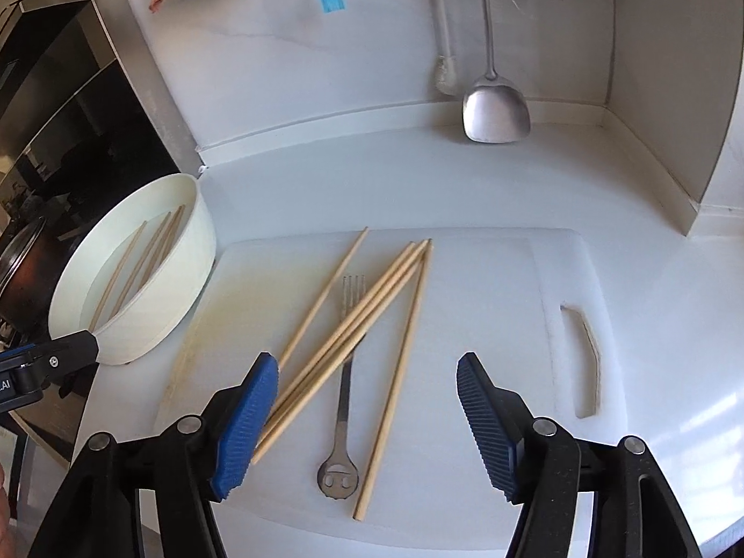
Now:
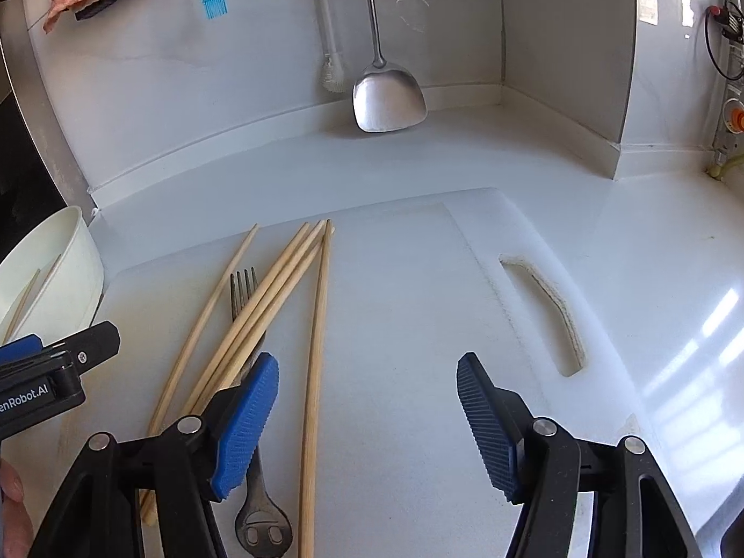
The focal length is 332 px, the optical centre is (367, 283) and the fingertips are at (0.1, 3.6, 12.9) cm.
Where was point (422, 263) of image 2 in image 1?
[499, 295]
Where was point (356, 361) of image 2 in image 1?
[432, 369]
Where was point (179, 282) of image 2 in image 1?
[294, 268]
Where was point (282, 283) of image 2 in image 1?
[386, 292]
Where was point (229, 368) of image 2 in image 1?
[335, 358]
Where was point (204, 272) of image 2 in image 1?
[319, 263]
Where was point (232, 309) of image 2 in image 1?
[342, 307]
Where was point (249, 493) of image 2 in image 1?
[334, 450]
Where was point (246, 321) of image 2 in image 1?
[353, 320]
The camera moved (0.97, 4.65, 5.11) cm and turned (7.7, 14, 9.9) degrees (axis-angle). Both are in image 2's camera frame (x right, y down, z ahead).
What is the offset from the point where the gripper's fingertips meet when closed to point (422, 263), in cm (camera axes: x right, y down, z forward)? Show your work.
In image 1: (499, 295)
Lens distortion: small
Without the rotation = (499, 295) rotated by (-7.7, -14, -9.9) degrees = (417, 323)
Disparity in y = 323 - 263 = 60 px
Pixels from centre = 323 - 283 = 40 px
Depth = (focal length * move down - pixels from centre * move ahead) / disparity = (332 * 4.65 - 40 * 5.11) / 60 = (1543.8 - 204.4) / 60 = 1339.4 / 60 = 22.3 cm
Right of the camera = (x - centre x) * depth / focal length = (422 - 367) * 22.3 / 332 = 3.7 cm
Down from the camera = (y - centre y) * depth / focal length = (263 - 283) * 22.3 / 332 = -1.3 cm
From the fingertips = (right, down, depth) - fingertips = (3.7, -1.3, 22.3) - (0.1, 3.6, 12.9) = (3.6, -4.9, 9.4) cm
Between the fingers? no
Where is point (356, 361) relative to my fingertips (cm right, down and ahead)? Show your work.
In image 1: (432, 369)
Lens distortion: small
Without the rotation = (432, 369) rotated by (-7.7, -14, -9.9) degrees = (369, 410)
Disparity in y = 410 - 361 = 49 px
Pixels from centre = 410 - 283 = 127 px
Depth = (focal length * move down - pixels from centre * move ahead) / disparity = (332 * 4.65 - 127 * 5.11) / 49 = (1543.8 - 648.97) / 49 = 894.83 / 49 = 18.3 cm
Right of the camera = (x - centre x) * depth / focal length = (356 - 367) * 18.3 / 332 = -0.6 cm
Down from the camera = (y - centre y) * depth / focal length = (361 - 283) * 18.3 / 332 = 4.3 cm
From the fingertips = (right, down, depth) - fingertips = (-0.6, 4.3, 18.3) - (0.1, 3.6, 12.9) = (-0.7, 0.7, 5.4) cm
Between the fingers? no
